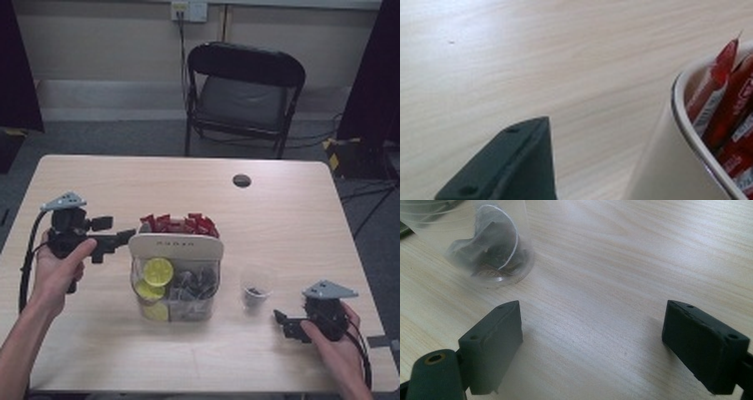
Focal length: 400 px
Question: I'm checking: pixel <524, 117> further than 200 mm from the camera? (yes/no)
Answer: Yes

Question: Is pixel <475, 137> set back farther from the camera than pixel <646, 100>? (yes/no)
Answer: No

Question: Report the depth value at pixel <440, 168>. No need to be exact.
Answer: ~261 mm

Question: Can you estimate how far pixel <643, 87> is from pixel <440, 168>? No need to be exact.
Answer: ~175 mm

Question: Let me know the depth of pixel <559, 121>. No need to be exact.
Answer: ~304 mm

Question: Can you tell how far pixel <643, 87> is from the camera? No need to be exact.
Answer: ~350 mm

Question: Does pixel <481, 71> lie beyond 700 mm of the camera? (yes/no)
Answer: No

